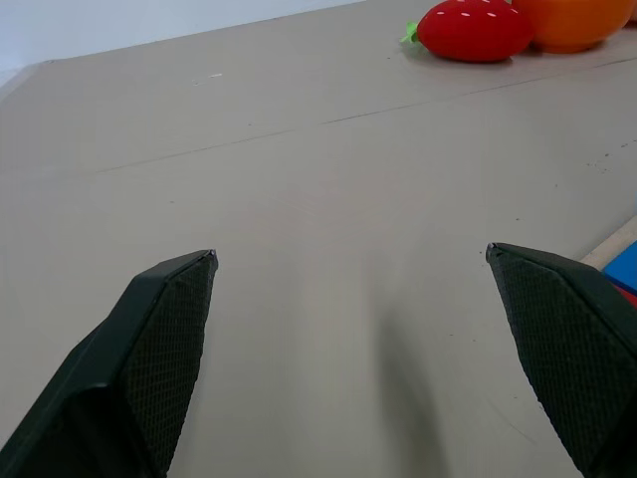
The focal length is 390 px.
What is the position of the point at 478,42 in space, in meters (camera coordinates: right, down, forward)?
(0.133, -0.165, 0.324)

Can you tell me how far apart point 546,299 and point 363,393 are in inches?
3.16

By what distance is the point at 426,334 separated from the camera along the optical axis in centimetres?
15.1

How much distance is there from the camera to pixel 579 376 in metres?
0.07

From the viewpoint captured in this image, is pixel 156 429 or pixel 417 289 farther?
pixel 417 289

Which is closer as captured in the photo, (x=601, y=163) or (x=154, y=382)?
(x=154, y=382)

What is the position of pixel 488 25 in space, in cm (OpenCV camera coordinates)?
(13.7, -17.5, 31.5)

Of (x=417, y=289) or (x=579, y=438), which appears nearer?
(x=579, y=438)

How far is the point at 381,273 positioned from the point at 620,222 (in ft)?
0.39

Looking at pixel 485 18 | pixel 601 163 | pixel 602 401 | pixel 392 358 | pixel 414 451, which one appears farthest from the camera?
pixel 485 18

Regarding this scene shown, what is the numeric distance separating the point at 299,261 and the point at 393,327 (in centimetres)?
5.8

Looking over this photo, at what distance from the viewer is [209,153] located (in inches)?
11.60

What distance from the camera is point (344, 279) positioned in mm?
179

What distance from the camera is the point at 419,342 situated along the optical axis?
0.490ft

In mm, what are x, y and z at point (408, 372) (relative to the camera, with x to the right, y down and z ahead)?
(32, 48, 141)

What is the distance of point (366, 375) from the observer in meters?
0.14

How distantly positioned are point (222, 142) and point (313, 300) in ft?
0.60

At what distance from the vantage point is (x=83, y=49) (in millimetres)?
570

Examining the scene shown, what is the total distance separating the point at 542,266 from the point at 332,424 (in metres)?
0.09

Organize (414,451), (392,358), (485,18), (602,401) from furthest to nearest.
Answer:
(485,18)
(392,358)
(414,451)
(602,401)

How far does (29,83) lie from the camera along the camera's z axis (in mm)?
531

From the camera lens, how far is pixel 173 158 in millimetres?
296

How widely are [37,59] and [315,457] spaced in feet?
2.26
